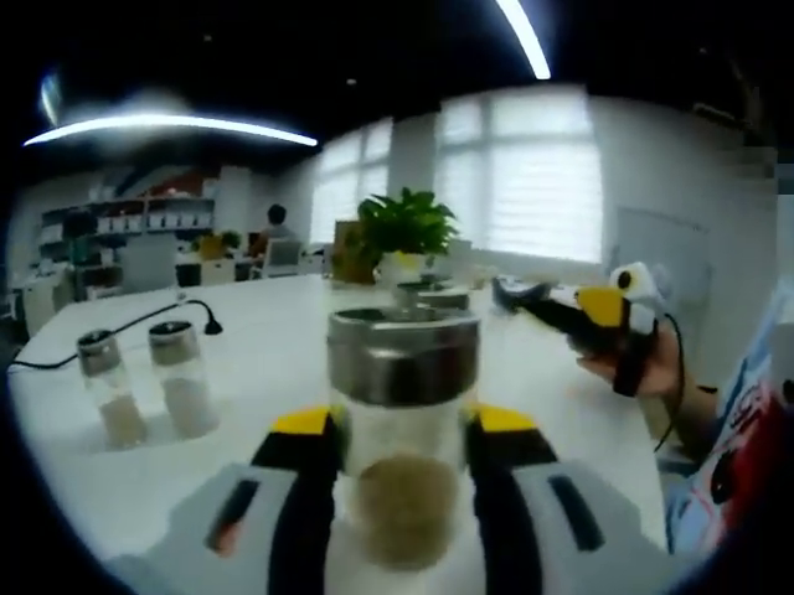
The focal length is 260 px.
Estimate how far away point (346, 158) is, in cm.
339.5
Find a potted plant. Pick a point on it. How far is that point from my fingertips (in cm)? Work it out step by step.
Where the fingertips would meet: at (399, 394), depth ≈ 12.4 cm
Potted plant: at (406, 229), depth ≈ 84.8 cm
Ahead = object depth - fingertip depth = 84.8 - 12.4 = 72.4 cm
Right of the fingertips ≈ 0.8 cm
Down from the fingertips ≈ -26.6 cm
Straight-line distance = √(ahead² + right² + down²) = √(72.4² + 0.8² + (-26.6)²) = 77.1 cm
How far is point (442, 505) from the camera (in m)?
0.078
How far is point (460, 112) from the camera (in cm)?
225.6
